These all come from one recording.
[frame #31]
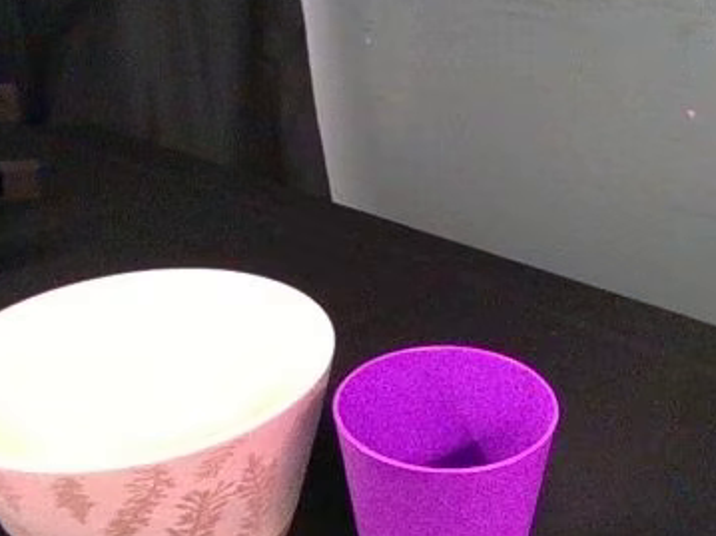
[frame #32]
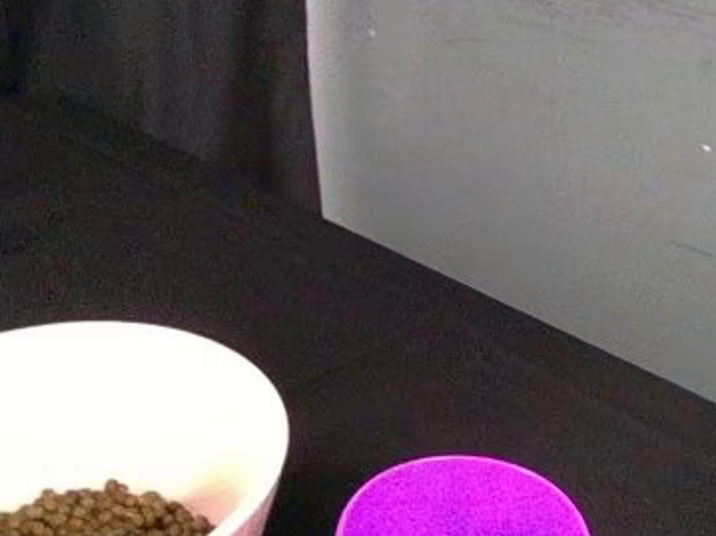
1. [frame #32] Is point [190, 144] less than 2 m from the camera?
yes
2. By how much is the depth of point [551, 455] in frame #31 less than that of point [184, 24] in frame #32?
0.546 m
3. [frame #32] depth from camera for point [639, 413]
about 0.383 m
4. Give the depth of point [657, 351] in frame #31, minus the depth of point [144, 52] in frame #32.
-0.486 m
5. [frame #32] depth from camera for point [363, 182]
about 0.977 m
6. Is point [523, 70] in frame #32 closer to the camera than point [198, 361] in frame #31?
no
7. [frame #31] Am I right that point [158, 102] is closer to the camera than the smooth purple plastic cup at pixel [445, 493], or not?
no
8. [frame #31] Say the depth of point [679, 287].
about 0.753 m
